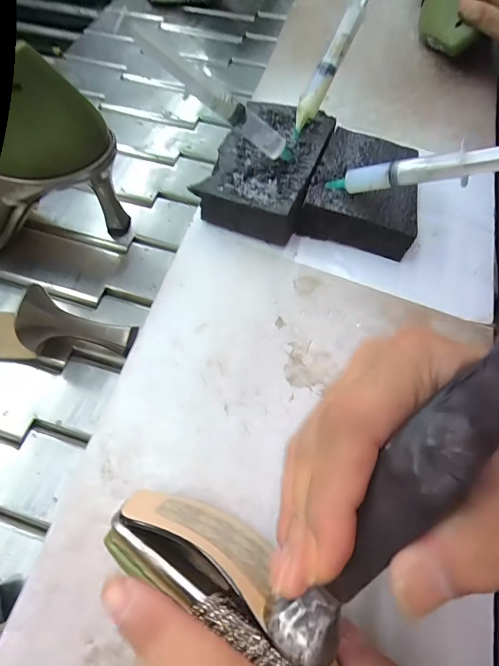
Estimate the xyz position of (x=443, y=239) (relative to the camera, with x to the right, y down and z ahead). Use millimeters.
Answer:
(166, -80, 327)

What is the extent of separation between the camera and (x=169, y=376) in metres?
0.261

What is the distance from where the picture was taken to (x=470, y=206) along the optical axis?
1.104 feet

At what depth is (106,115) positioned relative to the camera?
1.532 feet

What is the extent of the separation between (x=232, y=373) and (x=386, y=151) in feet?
0.745

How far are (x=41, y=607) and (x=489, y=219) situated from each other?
427mm

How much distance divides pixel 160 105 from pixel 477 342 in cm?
44.1

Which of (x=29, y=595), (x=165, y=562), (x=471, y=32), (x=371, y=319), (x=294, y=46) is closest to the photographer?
(x=165, y=562)

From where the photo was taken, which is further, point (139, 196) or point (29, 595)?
point (139, 196)

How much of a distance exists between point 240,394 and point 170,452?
0.057 m

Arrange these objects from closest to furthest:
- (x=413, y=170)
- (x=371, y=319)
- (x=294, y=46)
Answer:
(x=413, y=170)
(x=371, y=319)
(x=294, y=46)

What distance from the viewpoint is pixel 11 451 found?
29.4cm

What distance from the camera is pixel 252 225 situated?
0.991 feet

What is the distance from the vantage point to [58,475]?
11.29 inches

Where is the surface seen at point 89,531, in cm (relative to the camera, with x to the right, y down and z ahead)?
(-9.3, 11.4, 22.2)

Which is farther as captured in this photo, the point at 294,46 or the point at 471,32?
the point at 294,46

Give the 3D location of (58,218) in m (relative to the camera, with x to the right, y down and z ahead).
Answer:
(-0.201, -0.120, 0.404)

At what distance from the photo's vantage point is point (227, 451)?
246mm

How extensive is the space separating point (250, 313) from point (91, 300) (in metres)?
0.163

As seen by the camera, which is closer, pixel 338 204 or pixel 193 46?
pixel 338 204

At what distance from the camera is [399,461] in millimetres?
121

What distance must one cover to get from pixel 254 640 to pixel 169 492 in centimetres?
11.0

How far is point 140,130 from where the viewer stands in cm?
45.7
